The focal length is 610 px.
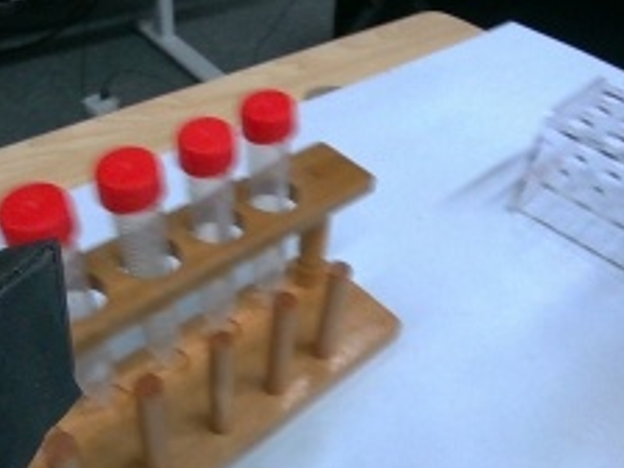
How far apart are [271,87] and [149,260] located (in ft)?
1.167

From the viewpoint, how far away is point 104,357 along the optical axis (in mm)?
222

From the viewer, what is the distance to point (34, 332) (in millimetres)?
78

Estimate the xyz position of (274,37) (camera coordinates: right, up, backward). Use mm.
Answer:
(-122, 628, -1942)

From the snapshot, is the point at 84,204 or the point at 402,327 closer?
the point at 402,327

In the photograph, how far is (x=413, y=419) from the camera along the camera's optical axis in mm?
279

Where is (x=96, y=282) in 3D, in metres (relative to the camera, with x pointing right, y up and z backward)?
(-0.076, -0.017, -0.211)

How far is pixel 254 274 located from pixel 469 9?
1.344 m

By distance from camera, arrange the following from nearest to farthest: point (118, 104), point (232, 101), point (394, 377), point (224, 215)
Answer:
point (224, 215)
point (394, 377)
point (232, 101)
point (118, 104)

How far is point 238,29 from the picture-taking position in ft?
6.464

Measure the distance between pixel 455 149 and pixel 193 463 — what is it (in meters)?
0.306

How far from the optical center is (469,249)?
14.60 inches

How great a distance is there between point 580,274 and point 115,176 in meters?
0.288

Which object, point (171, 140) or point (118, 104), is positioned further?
point (118, 104)

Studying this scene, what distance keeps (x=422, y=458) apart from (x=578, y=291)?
15.2 cm

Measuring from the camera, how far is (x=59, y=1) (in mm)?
2010

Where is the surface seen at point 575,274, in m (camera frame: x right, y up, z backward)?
(0.157, -0.024, -0.362)

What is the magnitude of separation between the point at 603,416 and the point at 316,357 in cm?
14.1

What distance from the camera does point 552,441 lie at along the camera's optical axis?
10.87 inches

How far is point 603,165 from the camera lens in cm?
34.4

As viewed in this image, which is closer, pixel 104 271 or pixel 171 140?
pixel 104 271

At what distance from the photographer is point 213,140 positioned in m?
0.200

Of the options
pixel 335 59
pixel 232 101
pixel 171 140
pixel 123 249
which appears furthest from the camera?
pixel 335 59
